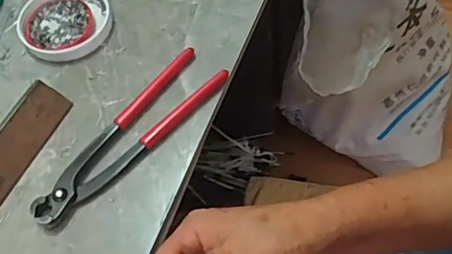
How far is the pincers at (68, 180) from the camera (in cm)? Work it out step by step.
Opposite edges: (31, 213), (194, 56)
Actual size ≈ 19.4 cm
Size in pixels = sqrt((194 - 31)^2 + (213 - 56)^2) = 226 px
Focal length ≈ 520 px
Distance from the camera = focal length * actual size / size in pixels = 520 * 19.4 / 226 = 44.6 cm
